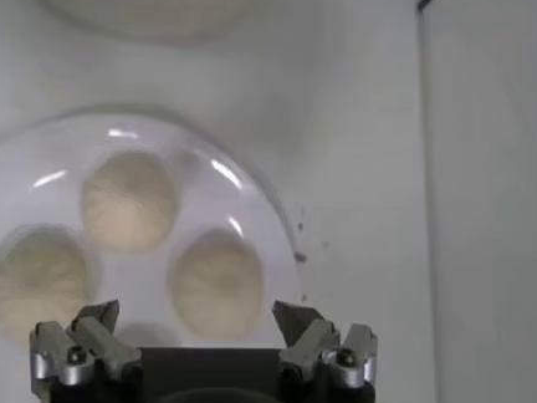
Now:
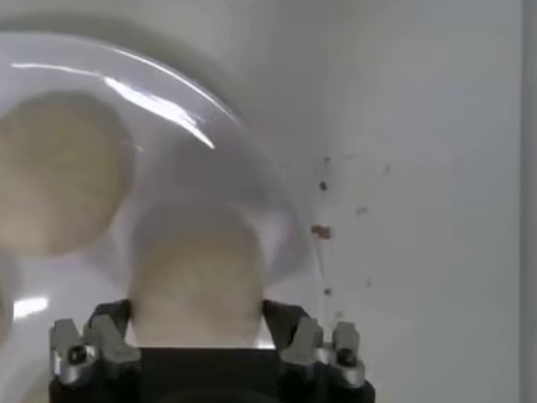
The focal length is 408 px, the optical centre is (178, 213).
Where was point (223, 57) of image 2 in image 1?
[237, 138]
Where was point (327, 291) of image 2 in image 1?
[304, 298]
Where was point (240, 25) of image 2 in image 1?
[248, 119]
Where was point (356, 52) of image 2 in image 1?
[322, 141]
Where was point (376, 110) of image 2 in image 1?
[335, 178]
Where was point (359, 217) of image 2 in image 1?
[324, 248]
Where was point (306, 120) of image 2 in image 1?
[289, 181]
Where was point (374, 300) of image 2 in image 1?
[335, 307]
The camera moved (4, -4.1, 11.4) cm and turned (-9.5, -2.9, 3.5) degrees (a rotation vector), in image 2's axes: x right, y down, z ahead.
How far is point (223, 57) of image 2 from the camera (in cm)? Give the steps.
Same point in image 1: (237, 138)
Lens distortion: small
With the camera's turn undone = (237, 138) rotated by (9.5, 2.9, -3.5) degrees = (254, 60)
Parallax in x = 254 - 223 = 31 px
Pixels from centre = 254 - 178 = 76 px
Depth = (focal length · move right - pixels from centre · move ahead) / parallax = (408 · 4 - 76 · 11.4) / 31 = (1632 - 866.4) / 31 = 765.6 / 31 = 24.7 cm
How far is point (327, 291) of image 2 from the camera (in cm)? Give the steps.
Same point in image 1: (304, 298)
Lens distortion: small
With the camera's turn undone = (304, 298) rotated by (9.5, 2.9, -3.5) degrees = (327, 222)
Parallax in y = 222 - 291 = -69 px
Pixels from centre = 222 - 213 = 9 px
Depth = (focal length · move down - pixels from centre · move ahead) / parallax = (408 · (-4.1) - 9 · 11.4) / (-69) = (-1672.8 - 102.6) / (-69) = -1775.4 / (-69) = 25.7 cm
